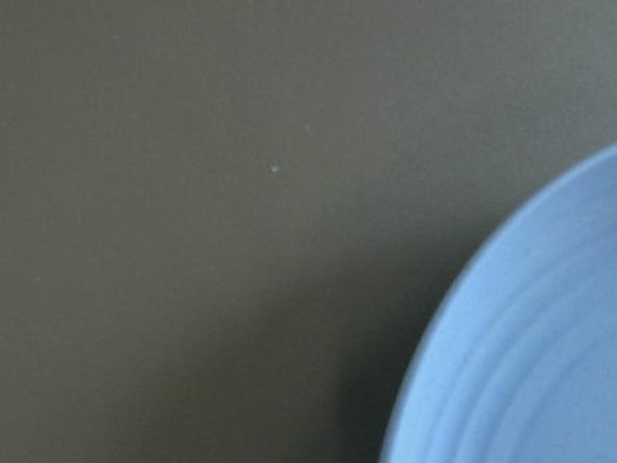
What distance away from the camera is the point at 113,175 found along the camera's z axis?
0.167 meters

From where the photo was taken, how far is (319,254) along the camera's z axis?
0.565 feet

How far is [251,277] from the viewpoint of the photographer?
169mm

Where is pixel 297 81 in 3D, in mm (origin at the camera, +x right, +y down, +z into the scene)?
(-3, -39, 176)

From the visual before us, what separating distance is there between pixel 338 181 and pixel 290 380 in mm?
52

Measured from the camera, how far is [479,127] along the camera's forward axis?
0.182 metres

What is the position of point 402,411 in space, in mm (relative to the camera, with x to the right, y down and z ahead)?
(23, 44, 163)

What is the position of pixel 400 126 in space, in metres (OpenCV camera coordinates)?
(0.024, -0.028, 0.178)

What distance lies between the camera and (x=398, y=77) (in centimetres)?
18.0

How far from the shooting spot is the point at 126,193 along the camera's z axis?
167mm

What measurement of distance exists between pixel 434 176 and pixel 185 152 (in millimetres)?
65

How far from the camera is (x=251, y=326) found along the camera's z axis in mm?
168

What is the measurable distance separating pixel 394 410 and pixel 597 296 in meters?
0.063

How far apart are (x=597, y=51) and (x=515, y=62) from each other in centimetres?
2.5

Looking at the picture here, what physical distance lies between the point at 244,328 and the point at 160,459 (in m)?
0.037

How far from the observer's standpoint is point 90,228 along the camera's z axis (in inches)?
6.48

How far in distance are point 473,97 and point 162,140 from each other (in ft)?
0.274

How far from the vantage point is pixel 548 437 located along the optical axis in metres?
0.174
